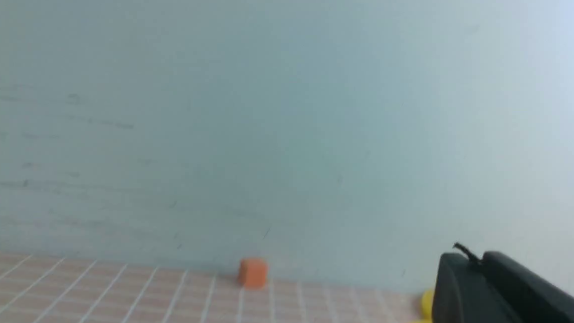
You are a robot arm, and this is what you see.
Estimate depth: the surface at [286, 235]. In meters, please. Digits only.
0.699
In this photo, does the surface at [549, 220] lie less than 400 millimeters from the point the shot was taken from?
No
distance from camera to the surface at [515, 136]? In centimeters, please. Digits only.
70.5
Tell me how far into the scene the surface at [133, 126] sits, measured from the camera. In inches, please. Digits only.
25.4
